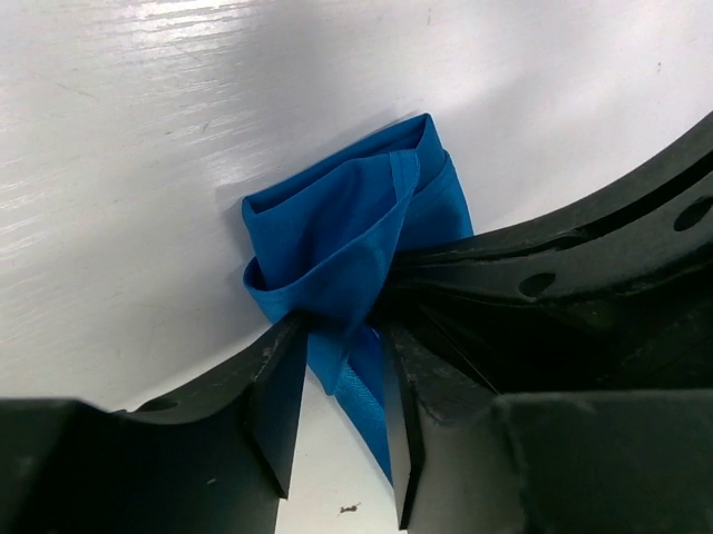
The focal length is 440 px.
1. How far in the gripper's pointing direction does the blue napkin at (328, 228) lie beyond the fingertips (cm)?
approx. 2.2 cm
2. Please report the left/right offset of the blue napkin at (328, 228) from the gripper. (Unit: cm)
left 0.5 cm
